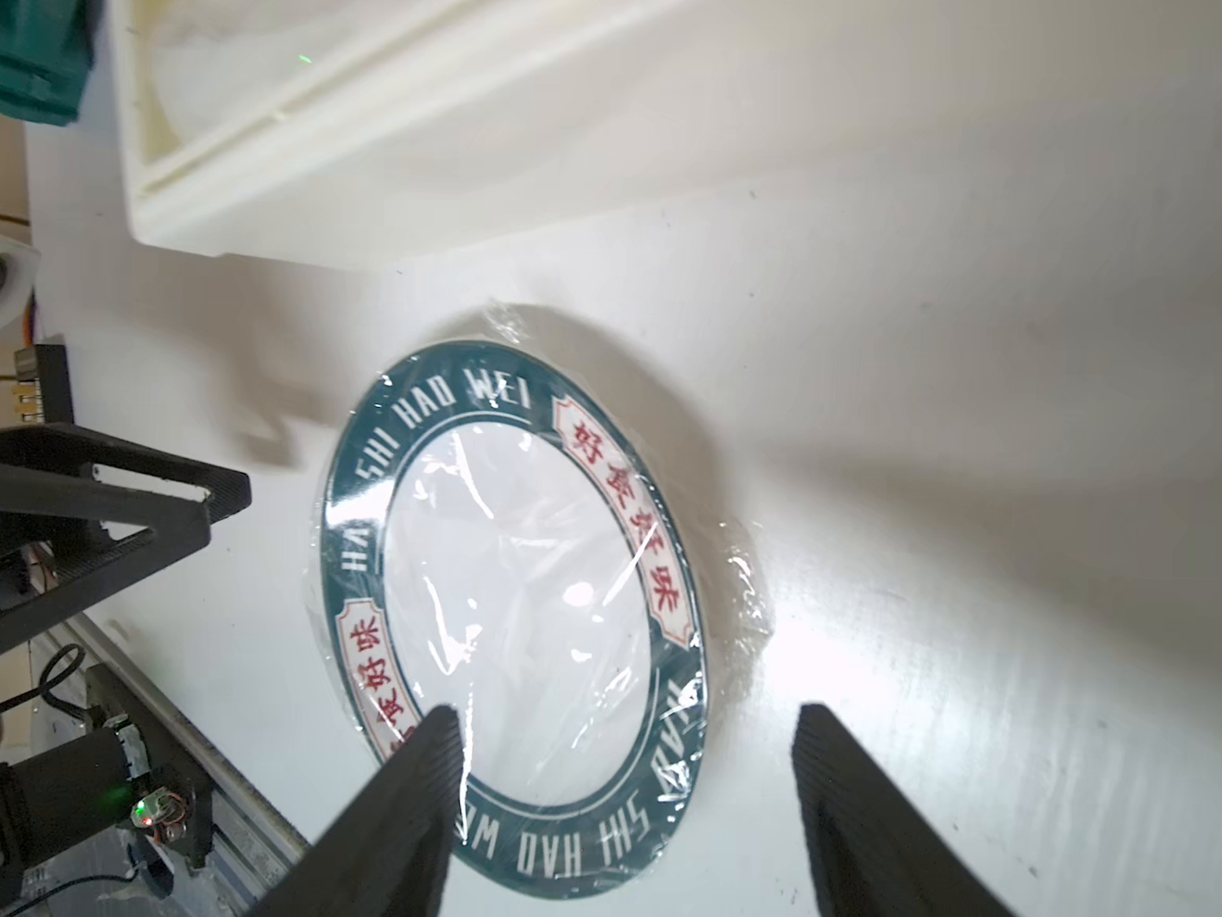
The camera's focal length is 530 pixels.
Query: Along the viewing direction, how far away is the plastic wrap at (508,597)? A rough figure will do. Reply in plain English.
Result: I'd estimate 7 in.
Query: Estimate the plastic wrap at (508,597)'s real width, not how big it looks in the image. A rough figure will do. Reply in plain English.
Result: 7 in, roughly.
